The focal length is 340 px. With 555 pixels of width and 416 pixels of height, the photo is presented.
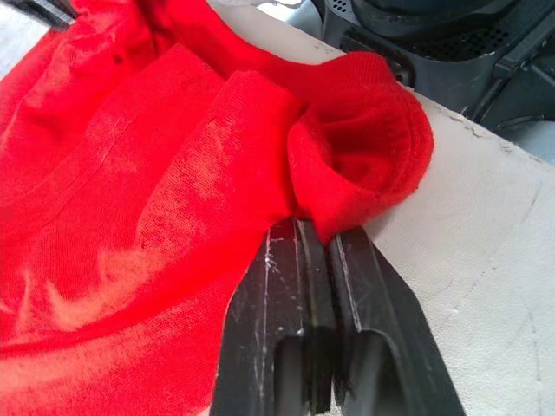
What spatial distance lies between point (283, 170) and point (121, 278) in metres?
0.057

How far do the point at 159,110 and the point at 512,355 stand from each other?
13.2 cm

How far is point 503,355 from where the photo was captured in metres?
0.078

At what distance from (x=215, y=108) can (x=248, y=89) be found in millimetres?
10

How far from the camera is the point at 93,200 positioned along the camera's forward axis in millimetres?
120

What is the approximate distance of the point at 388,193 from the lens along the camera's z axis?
8.2 centimetres

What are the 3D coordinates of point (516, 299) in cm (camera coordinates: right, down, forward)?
(5.6, 2.2, 7.9)

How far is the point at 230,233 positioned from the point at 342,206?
0.112 feet

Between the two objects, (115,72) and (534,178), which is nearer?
(534,178)

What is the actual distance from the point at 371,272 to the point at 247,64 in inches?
3.64

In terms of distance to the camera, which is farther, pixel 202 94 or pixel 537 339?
pixel 202 94

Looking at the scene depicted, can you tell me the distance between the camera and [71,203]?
12.5 cm

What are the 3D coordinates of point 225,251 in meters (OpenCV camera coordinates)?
(-0.015, 0.012, 0.094)

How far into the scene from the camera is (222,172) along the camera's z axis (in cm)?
8.5

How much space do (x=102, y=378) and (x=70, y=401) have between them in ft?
0.037

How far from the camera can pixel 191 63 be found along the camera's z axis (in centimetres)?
14.0

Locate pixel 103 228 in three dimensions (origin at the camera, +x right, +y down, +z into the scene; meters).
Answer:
(-0.057, 0.007, 0.111)

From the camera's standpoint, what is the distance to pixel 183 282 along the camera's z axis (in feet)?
0.316

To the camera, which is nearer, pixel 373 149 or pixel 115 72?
pixel 373 149

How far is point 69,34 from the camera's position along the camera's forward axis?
154mm

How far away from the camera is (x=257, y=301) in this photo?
0.060 m
